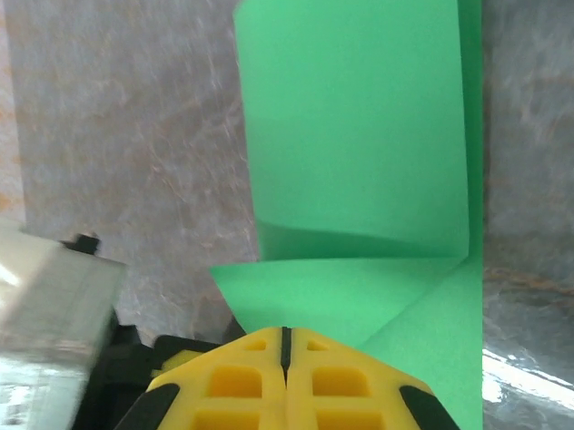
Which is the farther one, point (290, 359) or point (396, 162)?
point (396, 162)

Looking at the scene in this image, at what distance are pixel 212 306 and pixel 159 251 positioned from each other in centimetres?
6.7

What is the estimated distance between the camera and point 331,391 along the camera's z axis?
7.3cm

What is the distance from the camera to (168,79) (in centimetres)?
21.8

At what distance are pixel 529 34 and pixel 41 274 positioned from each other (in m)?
0.150

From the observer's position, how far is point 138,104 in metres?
0.249

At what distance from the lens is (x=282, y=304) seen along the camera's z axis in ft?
0.469

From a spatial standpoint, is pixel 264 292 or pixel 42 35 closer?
pixel 264 292

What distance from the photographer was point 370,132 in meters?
0.124

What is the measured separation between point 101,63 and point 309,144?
0.236 meters

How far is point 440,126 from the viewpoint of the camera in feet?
0.352

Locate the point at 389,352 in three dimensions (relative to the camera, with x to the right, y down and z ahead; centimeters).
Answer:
(3.7, 5.0, 12.9)

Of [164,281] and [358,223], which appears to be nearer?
[358,223]

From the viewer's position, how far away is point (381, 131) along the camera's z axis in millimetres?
121

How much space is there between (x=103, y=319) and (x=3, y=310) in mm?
24

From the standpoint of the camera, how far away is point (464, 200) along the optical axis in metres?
0.105

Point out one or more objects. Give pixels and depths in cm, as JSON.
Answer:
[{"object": "grey block", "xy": [41, 342], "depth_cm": 9.1}]

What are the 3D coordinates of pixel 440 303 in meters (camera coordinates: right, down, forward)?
(0.050, 0.029, 0.114)
